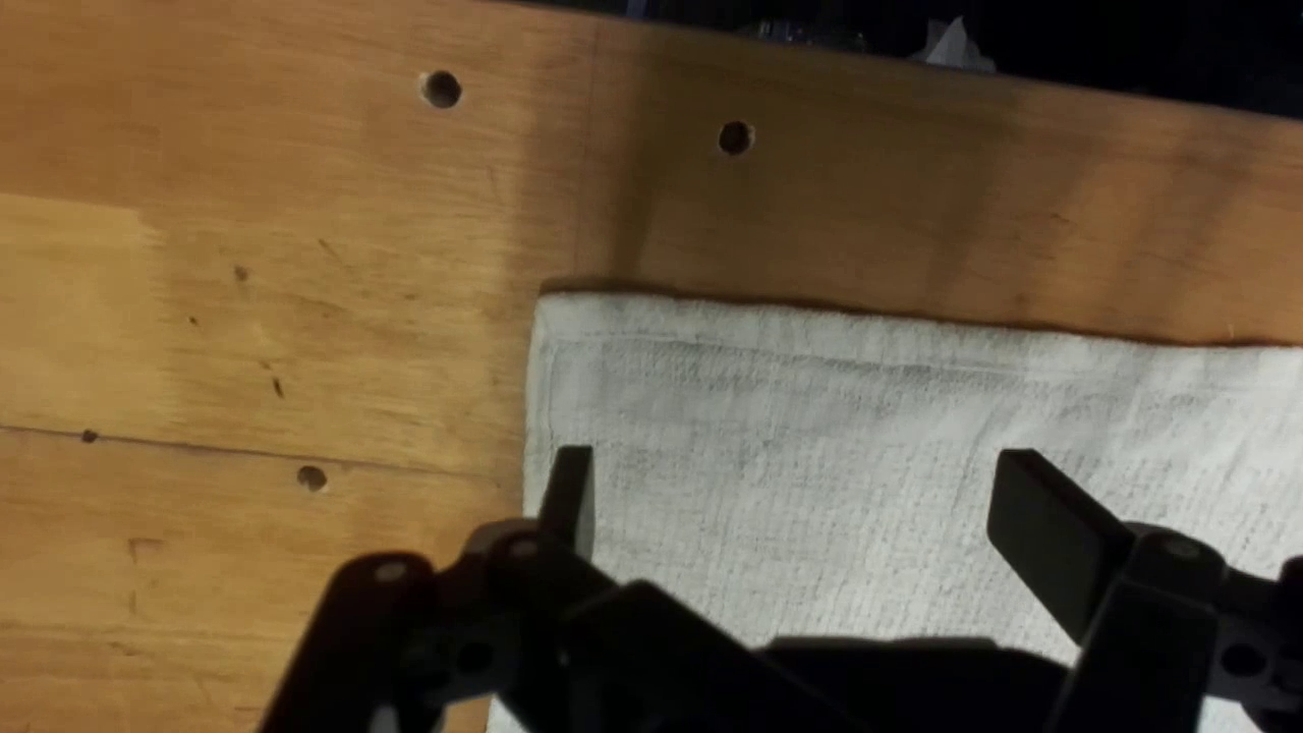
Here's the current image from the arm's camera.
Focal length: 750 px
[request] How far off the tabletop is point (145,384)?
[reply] roughly 0.0 centimetres
